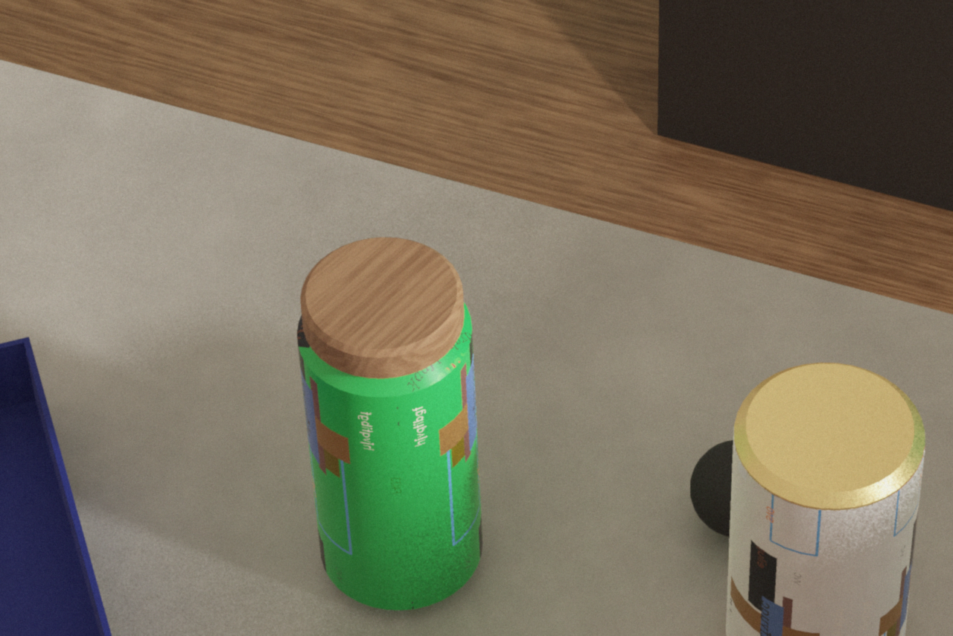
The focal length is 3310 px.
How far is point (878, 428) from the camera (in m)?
1.14
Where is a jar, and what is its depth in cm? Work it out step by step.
Pixel: (391, 422)
Endpoints: (307, 431), (476, 416)
Size in the image = √((476 - 307)² + (431 - 416)²) = 170 px
True size ≈ 6.1 cm
Depth = focal length · true size / size in the image = 3310 · 6.1 / 170 = 118.8 cm
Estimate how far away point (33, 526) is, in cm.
127.3
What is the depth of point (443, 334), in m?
1.14
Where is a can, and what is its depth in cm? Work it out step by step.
Pixel: (823, 505)
Endpoints: (731, 497), (918, 504)
Size in the image = √((918 - 731)² + (504 - 497)²) = 187 px
True size ≈ 6.5 cm
Depth = focal length · true size / size in the image = 3310 · 6.5 / 187 = 115.1 cm
